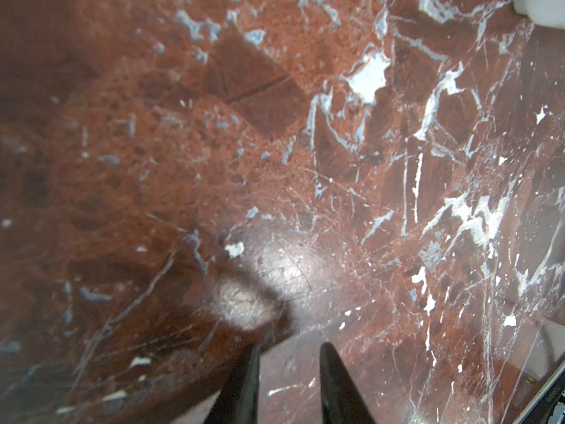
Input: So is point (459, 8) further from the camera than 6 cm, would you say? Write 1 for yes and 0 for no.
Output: 1
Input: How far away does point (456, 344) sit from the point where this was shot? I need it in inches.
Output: I'd say 6.9 in.
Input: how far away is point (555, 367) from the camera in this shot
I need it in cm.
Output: Depth: 31.7 cm.
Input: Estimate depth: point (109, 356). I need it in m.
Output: Around 0.074 m.
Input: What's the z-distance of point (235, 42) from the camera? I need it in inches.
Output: 2.9 in from the camera.
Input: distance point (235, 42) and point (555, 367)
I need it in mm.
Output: About 498 mm, straight-line.
